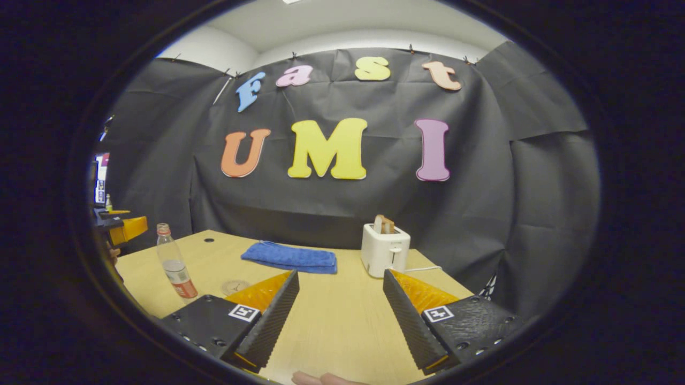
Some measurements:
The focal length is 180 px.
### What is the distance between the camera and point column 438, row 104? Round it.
Looks like 0.61 m.

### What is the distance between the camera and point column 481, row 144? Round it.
Looks like 0.55 m.

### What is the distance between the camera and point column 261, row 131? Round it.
Looks like 0.78 m.

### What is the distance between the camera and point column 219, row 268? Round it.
Looks like 0.41 m.

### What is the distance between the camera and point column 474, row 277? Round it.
Looks like 0.57 m.

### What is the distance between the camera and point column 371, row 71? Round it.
Looks like 0.71 m.

